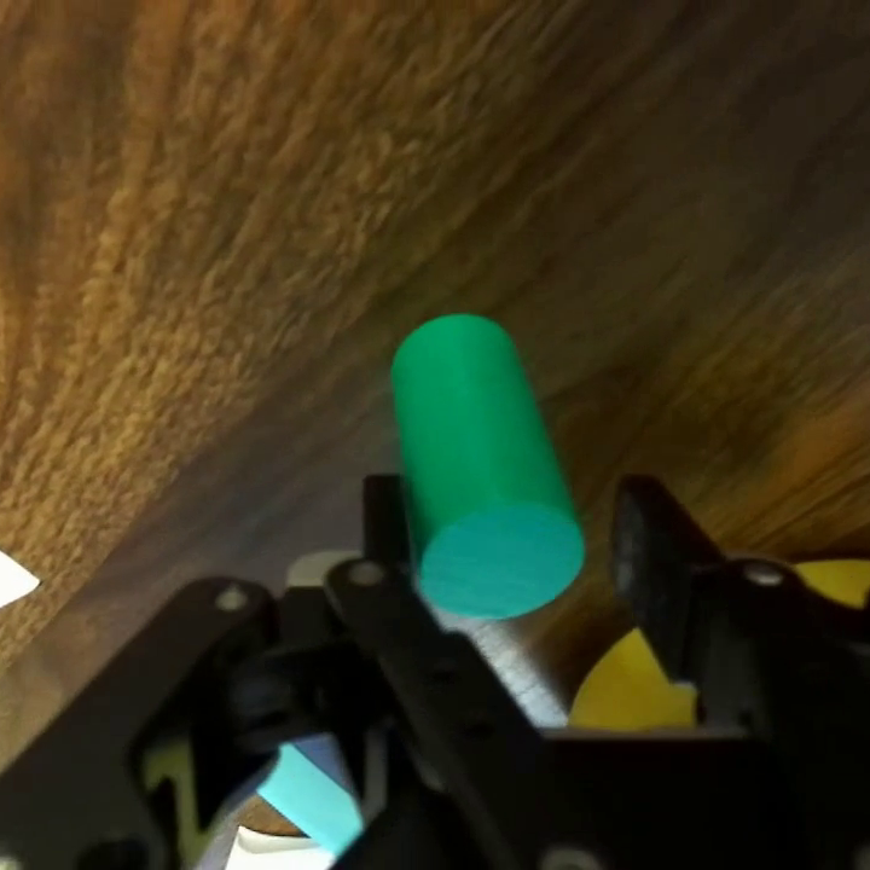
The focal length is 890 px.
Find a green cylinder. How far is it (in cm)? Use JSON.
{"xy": [481, 436], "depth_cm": 15.2}
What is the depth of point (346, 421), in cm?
20.4
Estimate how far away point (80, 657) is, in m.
0.25
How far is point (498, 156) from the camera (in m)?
0.17
